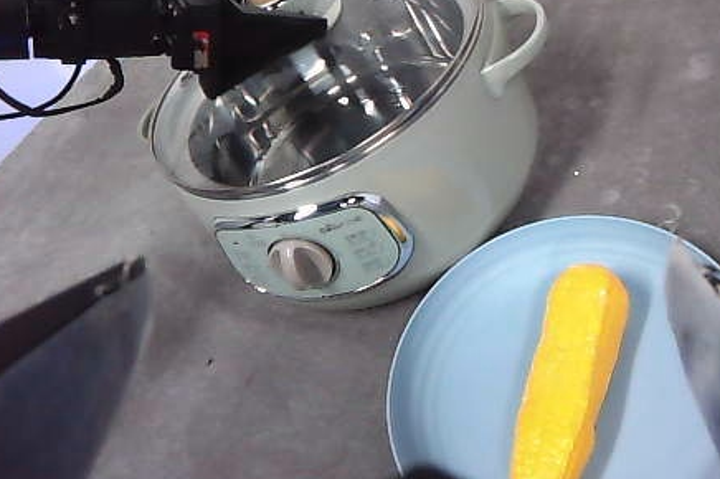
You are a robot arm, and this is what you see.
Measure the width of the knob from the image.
~3.9 cm
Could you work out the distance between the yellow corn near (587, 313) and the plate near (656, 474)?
~8.0 cm
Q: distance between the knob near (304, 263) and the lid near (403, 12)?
~21.5 cm
